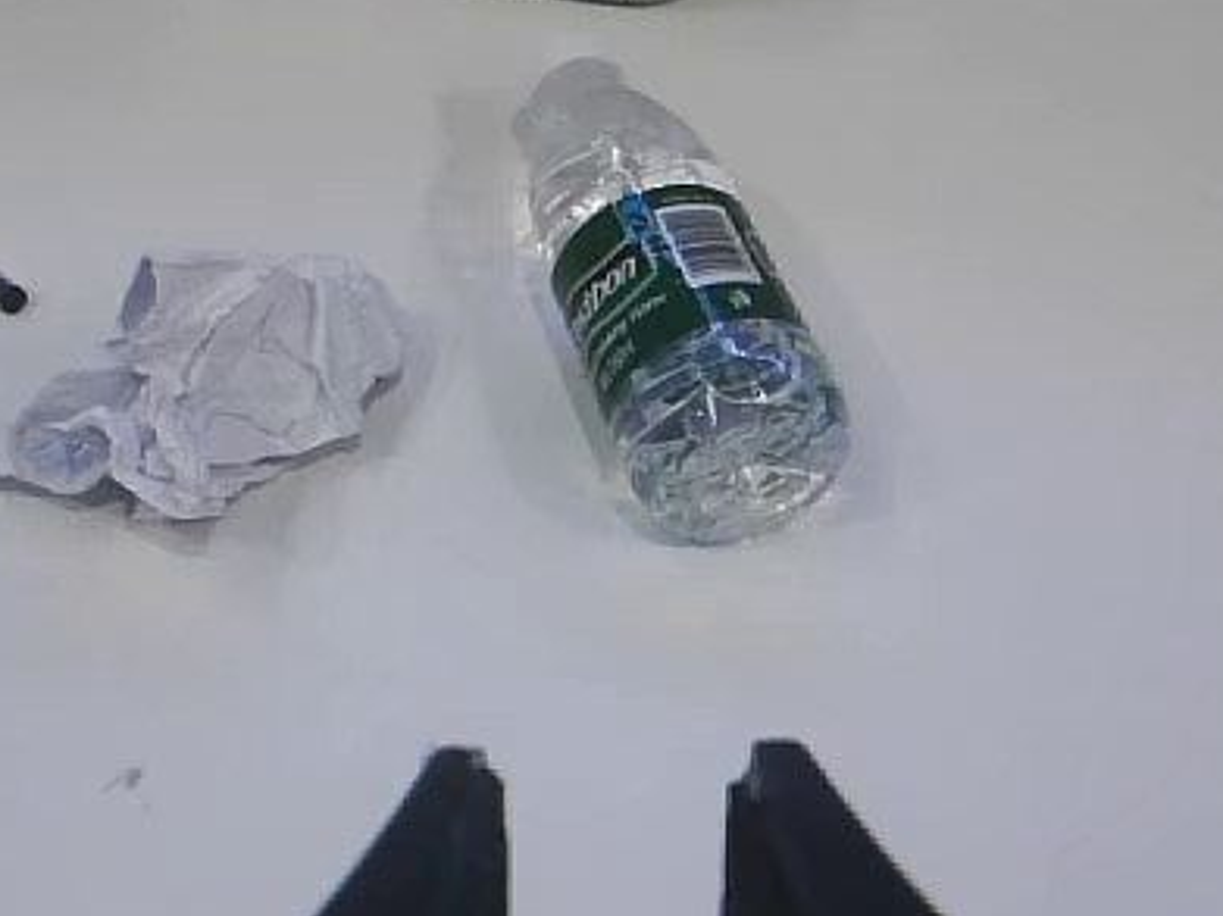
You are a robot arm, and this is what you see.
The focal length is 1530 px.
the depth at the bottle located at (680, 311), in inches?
16 inches
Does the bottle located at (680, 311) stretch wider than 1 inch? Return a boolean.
true
